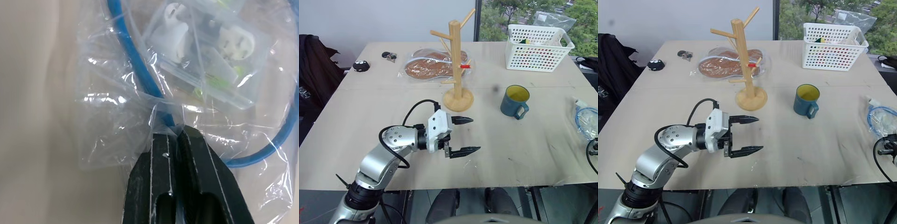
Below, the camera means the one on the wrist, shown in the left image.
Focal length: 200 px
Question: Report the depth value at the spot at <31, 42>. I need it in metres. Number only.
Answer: 0.091

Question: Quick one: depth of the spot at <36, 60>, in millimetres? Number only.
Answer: 91

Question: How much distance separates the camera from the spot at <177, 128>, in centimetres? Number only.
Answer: 8.2

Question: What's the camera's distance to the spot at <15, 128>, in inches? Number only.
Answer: 3.4

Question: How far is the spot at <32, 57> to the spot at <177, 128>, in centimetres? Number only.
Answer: 7.3

